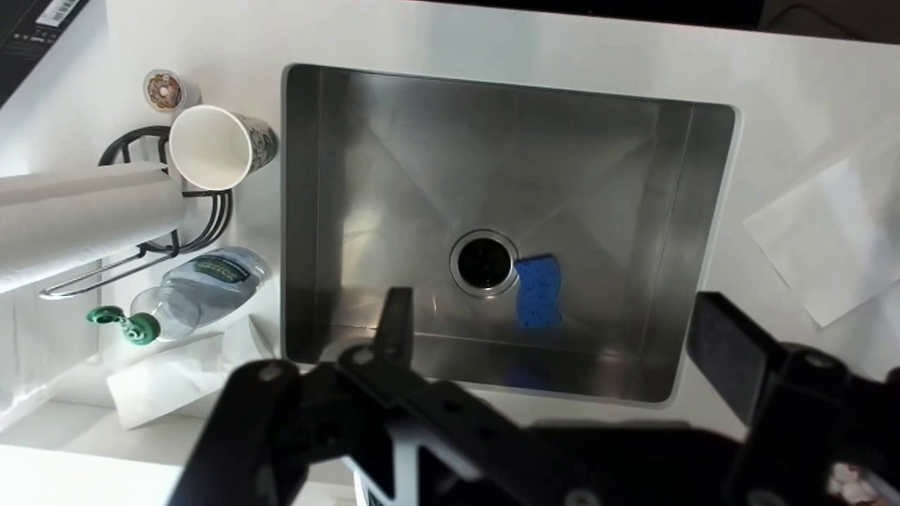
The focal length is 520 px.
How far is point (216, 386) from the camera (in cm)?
69.9
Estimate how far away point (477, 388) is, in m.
0.741
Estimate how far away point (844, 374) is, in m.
0.112
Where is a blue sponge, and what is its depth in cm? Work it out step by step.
Location: (538, 292)
Opposite edges: (537, 256), (539, 328)
Size in pixels = √((539 − 537)² + (328 − 256)²) = 72 px
Physical size ≈ 12.4 cm
Depth = focal length × physical size / size in pixels = 520 × 12.4 / 72 = 89.6 cm
